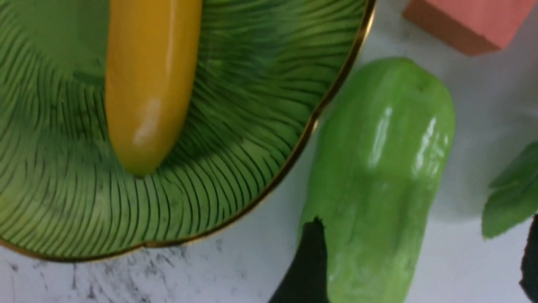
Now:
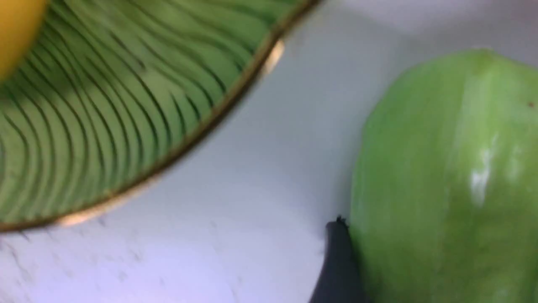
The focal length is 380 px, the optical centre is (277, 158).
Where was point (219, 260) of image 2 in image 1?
hidden
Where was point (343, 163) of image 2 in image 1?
hidden
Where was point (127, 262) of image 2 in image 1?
[237, 279]
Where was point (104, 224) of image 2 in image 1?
[221, 251]
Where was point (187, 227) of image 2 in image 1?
[276, 251]
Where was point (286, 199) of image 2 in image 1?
hidden
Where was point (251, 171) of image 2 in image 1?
hidden
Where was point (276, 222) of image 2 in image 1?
hidden
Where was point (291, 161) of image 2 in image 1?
hidden
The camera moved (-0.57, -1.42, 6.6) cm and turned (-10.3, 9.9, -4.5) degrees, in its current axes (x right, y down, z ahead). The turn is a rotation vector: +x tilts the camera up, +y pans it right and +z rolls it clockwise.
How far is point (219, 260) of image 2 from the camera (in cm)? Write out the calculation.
In image 1: hidden, so can't triangulate
Depth ≈ 14.4 cm
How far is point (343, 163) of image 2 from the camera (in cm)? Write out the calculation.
In image 1: hidden, so can't triangulate
Depth ≈ 12.9 cm
